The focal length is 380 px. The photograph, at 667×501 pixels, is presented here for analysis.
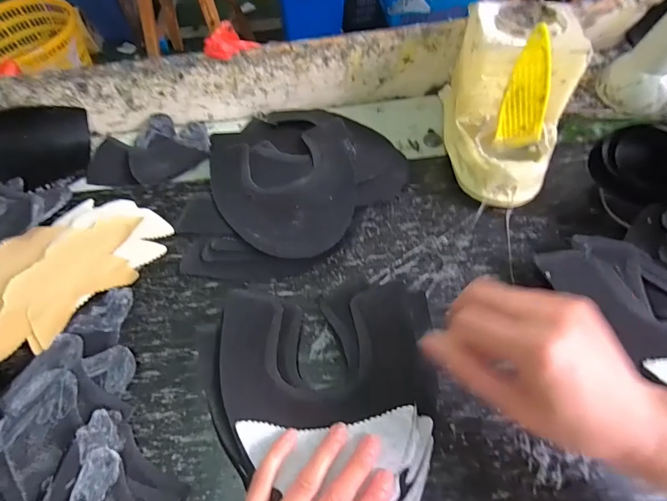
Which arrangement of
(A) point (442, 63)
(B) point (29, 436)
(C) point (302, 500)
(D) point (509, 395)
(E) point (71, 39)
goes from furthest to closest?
(E) point (71, 39) > (A) point (442, 63) > (B) point (29, 436) > (C) point (302, 500) > (D) point (509, 395)

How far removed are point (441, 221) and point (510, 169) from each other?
0.269 ft

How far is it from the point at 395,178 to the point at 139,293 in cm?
29.9

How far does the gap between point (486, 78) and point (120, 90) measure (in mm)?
426

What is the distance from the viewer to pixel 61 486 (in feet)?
0.926

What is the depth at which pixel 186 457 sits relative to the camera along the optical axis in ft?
1.020

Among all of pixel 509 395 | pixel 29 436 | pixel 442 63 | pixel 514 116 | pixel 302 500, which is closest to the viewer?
pixel 509 395

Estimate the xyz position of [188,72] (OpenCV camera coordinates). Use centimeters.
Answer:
(-17.8, -21.9, 43.6)

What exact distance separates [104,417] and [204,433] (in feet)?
0.281

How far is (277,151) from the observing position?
16.80 inches

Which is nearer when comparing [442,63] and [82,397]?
[82,397]

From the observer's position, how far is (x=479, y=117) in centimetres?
41.5

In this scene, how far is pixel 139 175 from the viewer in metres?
0.436

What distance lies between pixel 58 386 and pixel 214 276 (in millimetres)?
160

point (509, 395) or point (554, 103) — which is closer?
point (509, 395)

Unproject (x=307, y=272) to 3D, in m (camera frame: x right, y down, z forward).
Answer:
(-0.027, 0.021, 0.380)

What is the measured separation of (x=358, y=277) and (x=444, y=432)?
0.485 ft

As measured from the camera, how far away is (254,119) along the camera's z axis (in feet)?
1.644

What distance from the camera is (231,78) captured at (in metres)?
0.452

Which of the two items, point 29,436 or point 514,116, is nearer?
point 29,436

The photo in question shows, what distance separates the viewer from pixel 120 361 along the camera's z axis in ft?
1.083

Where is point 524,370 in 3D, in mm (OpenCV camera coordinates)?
(103, 64, 219)

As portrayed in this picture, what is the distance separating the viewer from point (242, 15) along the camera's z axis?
1.641 meters
